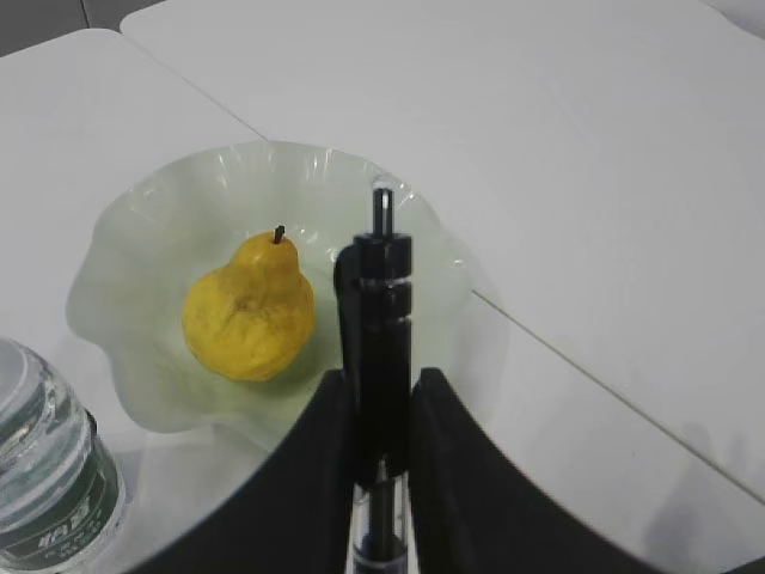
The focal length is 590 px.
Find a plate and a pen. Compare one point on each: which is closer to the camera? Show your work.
Plate: at (145, 229), depth ~ 36.1 cm
Pen: at (380, 324), depth ~ 10.9 cm
Depths: 10.9 < 36.1
Answer: pen
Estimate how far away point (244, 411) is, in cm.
32.6
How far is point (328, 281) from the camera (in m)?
0.402
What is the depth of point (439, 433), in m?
0.090
